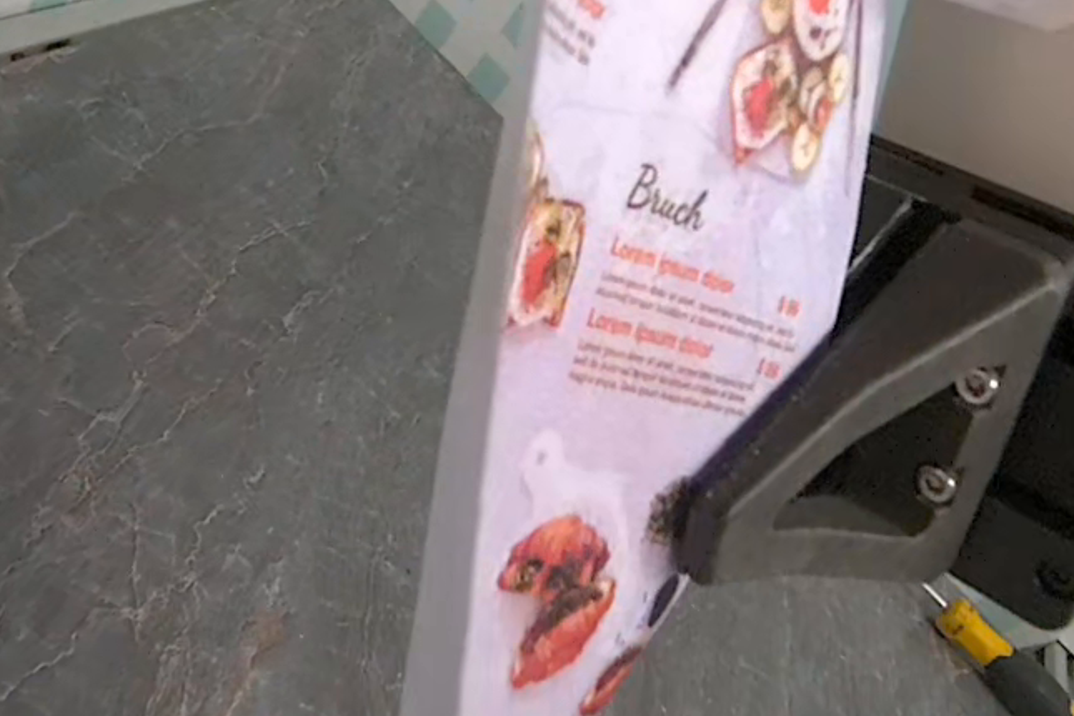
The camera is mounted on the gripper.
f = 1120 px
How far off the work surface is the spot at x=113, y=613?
Its height is 0.0 cm.
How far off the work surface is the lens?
The camera is at 36.7 cm.
